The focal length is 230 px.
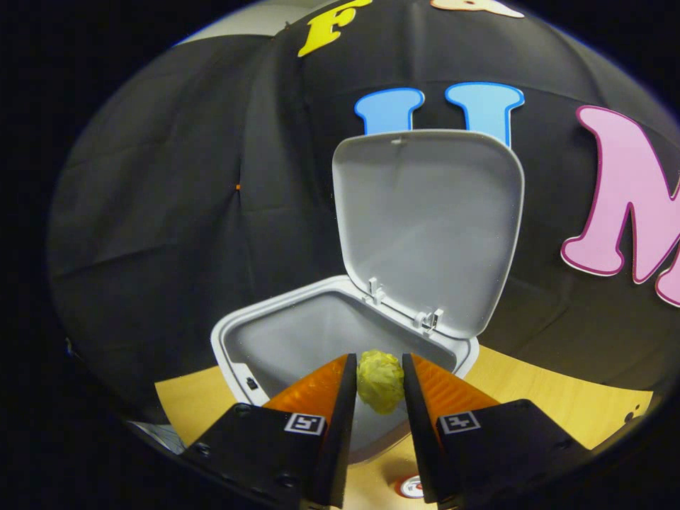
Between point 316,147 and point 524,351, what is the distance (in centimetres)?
73.2

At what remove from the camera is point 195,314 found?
2.486ft

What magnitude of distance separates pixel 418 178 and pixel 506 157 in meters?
0.076

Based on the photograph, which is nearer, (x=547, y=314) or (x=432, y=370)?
(x=432, y=370)

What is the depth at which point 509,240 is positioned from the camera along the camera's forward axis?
11.8 cm

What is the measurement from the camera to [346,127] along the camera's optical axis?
1.401ft

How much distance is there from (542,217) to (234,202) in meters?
0.806

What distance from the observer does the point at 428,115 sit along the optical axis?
0.990ft

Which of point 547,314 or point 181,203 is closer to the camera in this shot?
point 547,314

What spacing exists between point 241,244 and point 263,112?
48.5 centimetres

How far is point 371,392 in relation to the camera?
11.3 cm

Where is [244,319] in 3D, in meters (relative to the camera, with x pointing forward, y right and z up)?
(0.217, -0.104, -0.075)

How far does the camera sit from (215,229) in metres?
0.718

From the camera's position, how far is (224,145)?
1.943 feet

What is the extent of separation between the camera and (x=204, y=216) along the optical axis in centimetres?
67.6

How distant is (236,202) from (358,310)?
60.0 cm

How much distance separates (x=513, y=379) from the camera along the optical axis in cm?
32.3

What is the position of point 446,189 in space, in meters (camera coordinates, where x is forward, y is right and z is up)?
(0.146, 0.077, 0.056)

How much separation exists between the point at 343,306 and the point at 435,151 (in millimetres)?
246

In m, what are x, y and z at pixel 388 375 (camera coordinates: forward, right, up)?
(0.115, 0.027, -0.081)

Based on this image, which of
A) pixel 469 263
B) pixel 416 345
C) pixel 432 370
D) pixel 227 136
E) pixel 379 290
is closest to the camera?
pixel 432 370

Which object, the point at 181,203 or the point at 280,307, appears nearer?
the point at 280,307

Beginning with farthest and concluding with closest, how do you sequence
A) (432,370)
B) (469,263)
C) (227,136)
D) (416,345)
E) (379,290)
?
(227,136) → (379,290) → (416,345) → (469,263) → (432,370)
